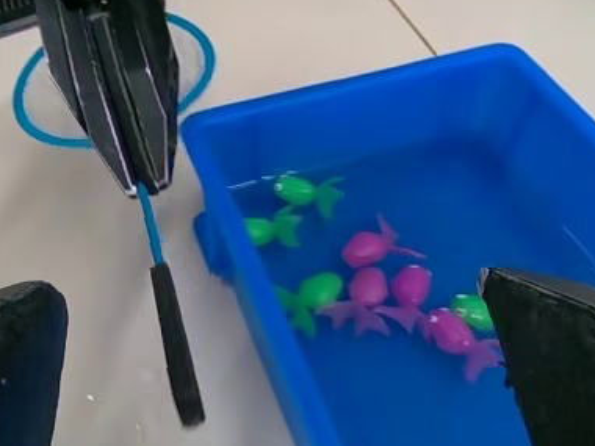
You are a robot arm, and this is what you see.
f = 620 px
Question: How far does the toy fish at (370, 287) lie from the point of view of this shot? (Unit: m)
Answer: Roughly 0.294 m.

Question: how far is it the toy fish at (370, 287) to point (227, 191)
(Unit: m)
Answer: Roughly 0.085 m.

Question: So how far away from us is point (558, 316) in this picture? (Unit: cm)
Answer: Roughly 8.0 cm.

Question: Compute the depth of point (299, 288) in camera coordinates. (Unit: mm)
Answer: Roughly 300 mm.

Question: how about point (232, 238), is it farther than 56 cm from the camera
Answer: No.

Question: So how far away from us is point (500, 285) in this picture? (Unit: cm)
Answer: Roughly 9.7 cm.

